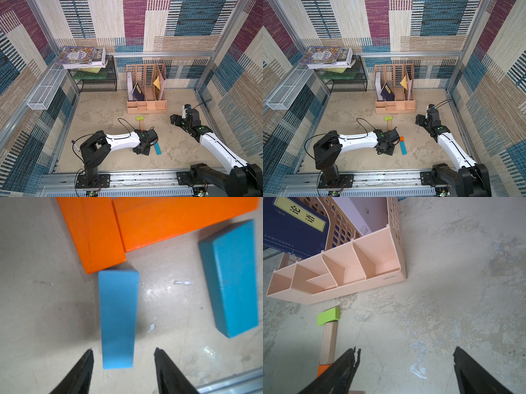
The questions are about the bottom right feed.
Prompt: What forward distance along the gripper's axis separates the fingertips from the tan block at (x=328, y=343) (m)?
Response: Around 0.125 m to go.

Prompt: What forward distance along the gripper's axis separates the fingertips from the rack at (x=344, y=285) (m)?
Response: Around 0.180 m to go.

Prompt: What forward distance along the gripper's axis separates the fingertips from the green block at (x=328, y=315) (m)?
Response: Around 0.173 m to go.

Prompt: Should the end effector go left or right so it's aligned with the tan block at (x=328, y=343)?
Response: I'm going with left.

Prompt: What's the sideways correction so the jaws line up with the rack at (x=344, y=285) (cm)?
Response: Maybe 14.5 cm to the left.

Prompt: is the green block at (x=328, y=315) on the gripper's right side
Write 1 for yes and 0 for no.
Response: 0

